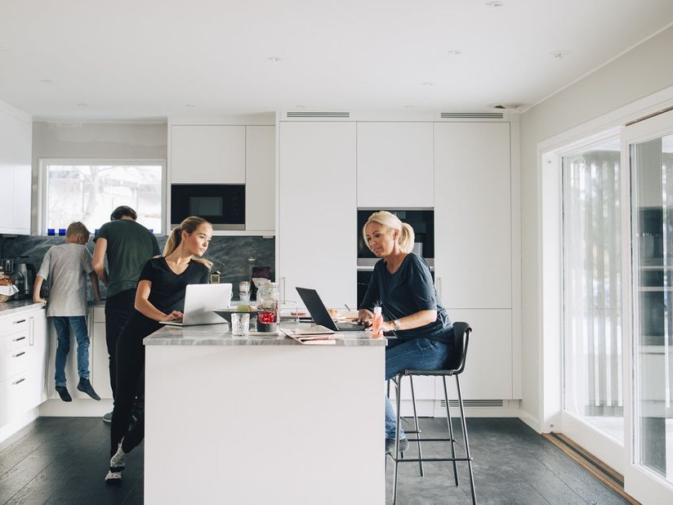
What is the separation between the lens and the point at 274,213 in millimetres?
5315

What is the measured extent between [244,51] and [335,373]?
1.97 m

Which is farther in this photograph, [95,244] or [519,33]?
[95,244]

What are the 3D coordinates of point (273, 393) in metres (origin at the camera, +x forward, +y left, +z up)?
(2.75, 0.28, -0.62)

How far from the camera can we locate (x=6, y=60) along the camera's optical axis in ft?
12.2

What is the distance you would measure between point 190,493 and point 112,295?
2308mm

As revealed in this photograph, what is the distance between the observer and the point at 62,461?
153 inches

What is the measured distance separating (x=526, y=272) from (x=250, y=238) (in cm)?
236

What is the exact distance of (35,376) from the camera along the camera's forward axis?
15.0 ft

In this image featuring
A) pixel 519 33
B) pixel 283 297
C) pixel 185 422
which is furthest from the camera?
pixel 283 297

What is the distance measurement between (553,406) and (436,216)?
5.56ft

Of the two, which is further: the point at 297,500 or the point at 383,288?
the point at 383,288

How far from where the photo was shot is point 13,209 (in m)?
4.97

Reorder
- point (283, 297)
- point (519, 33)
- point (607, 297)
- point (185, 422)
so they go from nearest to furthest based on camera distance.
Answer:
point (185, 422) < point (519, 33) < point (607, 297) < point (283, 297)

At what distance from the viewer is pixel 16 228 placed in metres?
5.04

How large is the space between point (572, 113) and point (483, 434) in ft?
7.73

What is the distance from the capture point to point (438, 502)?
11.1 ft

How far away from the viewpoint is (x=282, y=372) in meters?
2.75

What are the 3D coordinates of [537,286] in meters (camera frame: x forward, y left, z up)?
(4.78, -1.51, -0.25)

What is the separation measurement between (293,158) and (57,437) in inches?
108

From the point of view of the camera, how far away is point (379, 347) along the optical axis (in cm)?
277

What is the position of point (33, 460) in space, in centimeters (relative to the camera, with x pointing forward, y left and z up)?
(389, 191, -131)

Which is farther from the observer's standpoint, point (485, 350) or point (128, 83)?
point (485, 350)
